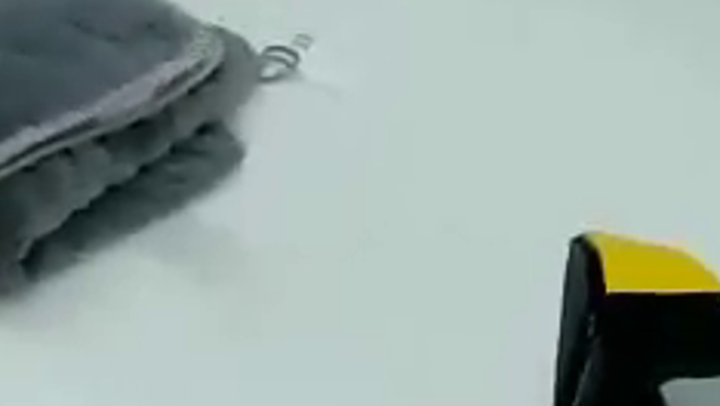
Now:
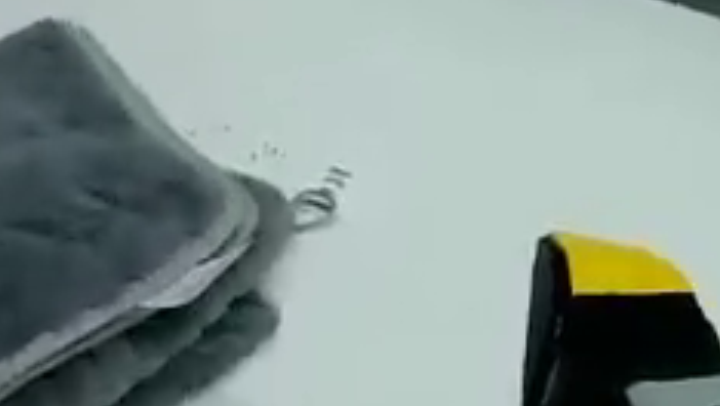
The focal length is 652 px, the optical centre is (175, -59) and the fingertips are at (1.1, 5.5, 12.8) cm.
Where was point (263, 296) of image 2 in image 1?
[228, 130]
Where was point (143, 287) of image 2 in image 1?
[117, 95]
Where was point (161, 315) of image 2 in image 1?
[133, 126]
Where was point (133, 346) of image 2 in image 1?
[107, 150]
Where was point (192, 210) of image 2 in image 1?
[163, 43]
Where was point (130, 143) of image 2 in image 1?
out of view
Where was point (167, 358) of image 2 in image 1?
[139, 166]
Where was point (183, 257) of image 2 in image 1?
[154, 75]
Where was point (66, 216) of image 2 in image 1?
[48, 41]
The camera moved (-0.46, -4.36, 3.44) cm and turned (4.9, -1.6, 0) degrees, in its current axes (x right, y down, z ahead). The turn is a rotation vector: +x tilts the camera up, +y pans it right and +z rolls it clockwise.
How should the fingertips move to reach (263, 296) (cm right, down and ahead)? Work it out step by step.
Same point in image 1: (228, 130)
Lens distortion: too large to triangulate
Depth by eye ≈ 25.0 cm
Right of the camera ≈ 3.8 cm
Down from the camera ≈ 15.4 cm
From the fingertips = (right, down, depth) − fingertips = (3.8, 15.4, 25.0) − (1.1, 5.5, 12.8) = (2.7, 9.9, 12.2) cm
Would closing now pinch that exact spot? no
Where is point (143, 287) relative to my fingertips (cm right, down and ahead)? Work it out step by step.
Same point in image 1: (117, 95)
Lens distortion: too large to triangulate
Depth by eye ≈ 21.1 cm
Right of the camera ≈ -1.2 cm
Down from the camera ≈ 12.5 cm
From the fingertips = (right, down, depth) − fingertips = (-1.2, 12.5, 21.1) − (1.1, 5.5, 12.8) = (-2.3, 7.0, 8.3) cm
Would closing now pinch that exact spot? no
